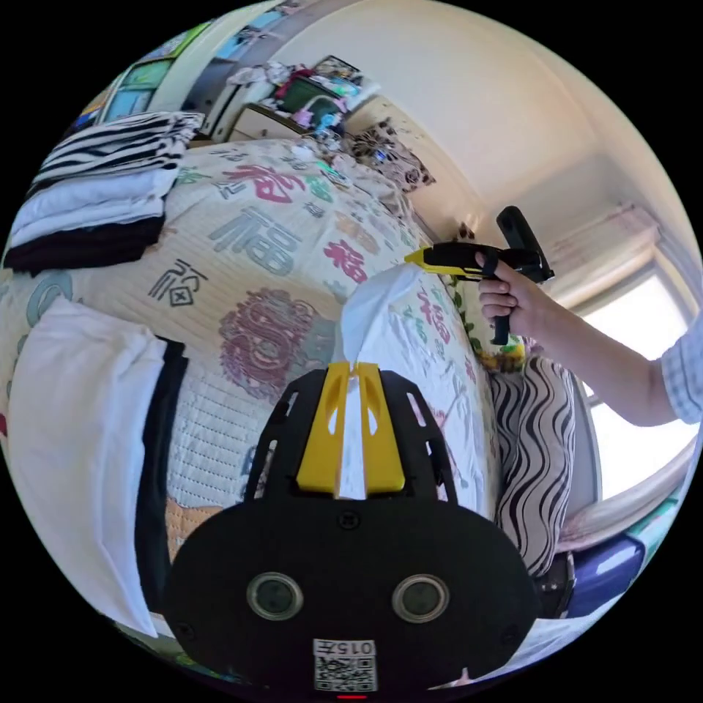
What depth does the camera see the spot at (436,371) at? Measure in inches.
around 23.7in
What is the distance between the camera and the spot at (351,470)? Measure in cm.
around 28.9cm
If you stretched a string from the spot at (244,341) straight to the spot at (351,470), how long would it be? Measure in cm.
around 24.4cm
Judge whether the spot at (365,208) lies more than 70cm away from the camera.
yes
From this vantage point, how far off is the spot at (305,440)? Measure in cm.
around 7.4cm
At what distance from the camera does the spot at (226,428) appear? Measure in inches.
around 8.0in
